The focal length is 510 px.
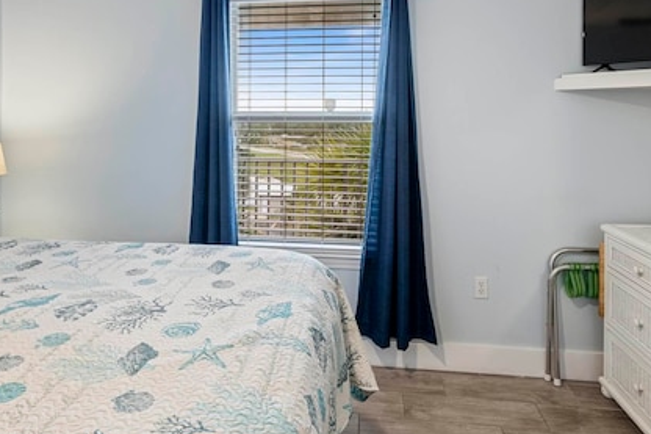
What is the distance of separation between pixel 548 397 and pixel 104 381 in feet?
7.84

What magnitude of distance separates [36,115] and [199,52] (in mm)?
1174

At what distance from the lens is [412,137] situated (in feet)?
9.23

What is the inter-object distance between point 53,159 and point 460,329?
2688 millimetres

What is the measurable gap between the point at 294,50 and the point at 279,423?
247 centimetres

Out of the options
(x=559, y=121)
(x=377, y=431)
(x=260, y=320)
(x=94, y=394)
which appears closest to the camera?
(x=94, y=394)

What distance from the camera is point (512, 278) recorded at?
294cm

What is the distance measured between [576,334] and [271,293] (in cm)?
208

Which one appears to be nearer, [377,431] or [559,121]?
[377,431]

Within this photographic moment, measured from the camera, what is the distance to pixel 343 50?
295cm

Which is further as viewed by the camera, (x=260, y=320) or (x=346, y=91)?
(x=346, y=91)

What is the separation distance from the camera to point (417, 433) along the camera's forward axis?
7.77 ft

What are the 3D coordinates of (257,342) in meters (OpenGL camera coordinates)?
(-0.16, -0.29, -1.23)

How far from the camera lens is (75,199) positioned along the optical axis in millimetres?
3175

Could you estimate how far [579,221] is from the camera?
2.87 metres

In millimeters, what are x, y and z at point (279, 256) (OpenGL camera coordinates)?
(-185, -151, -2020)

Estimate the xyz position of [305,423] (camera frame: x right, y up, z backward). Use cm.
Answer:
(-4, -38, -97)

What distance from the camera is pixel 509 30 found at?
9.13ft

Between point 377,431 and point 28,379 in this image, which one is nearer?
point 28,379

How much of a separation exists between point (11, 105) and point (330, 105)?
2053 mm

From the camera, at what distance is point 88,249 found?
81.6 inches

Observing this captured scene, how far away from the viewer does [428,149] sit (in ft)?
9.45

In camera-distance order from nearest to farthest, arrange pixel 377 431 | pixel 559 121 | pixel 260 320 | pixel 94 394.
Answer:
1. pixel 94 394
2. pixel 260 320
3. pixel 377 431
4. pixel 559 121
